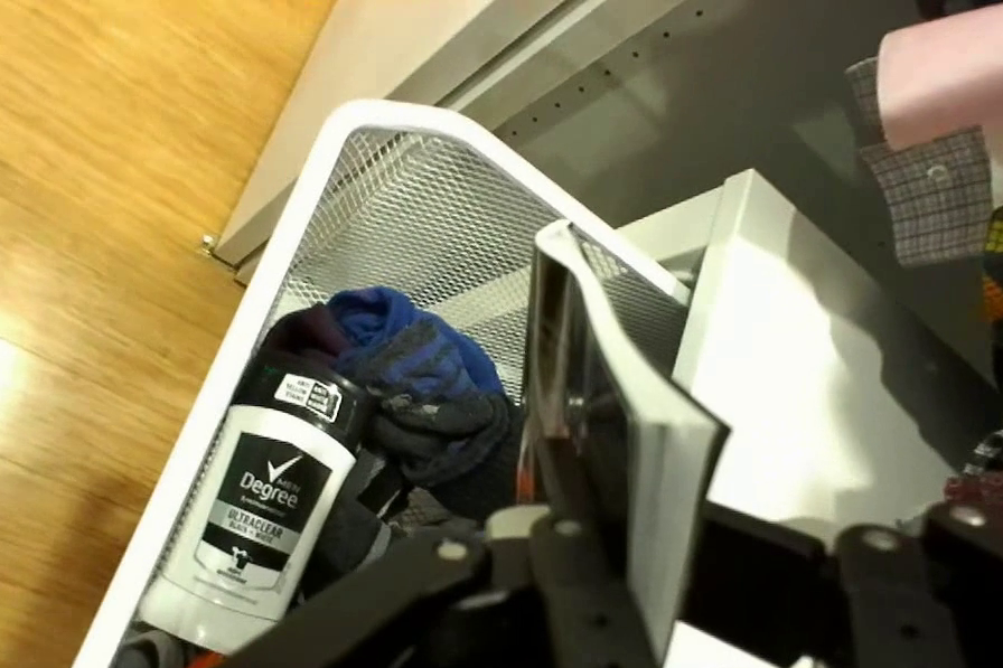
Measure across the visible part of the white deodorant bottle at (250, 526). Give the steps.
True span: about 14.5 cm
Endpoints: (197, 644), (323, 366)
Span in pixels = sqrt((323 - 197)^2 + (644 - 366)^2) = 305 px
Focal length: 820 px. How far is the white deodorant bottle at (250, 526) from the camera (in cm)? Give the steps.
Distance from the camera = focal length * true span / span in pixels = 820 * 14.5 / 305 = 39.0 cm
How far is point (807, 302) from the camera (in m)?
0.43
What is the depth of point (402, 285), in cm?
48.7
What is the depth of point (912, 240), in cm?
45.8
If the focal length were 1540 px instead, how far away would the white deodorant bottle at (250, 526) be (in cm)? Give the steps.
Distance from the camera = focal length * true span / span in pixels = 1540 * 14.5 / 305 = 73.2 cm
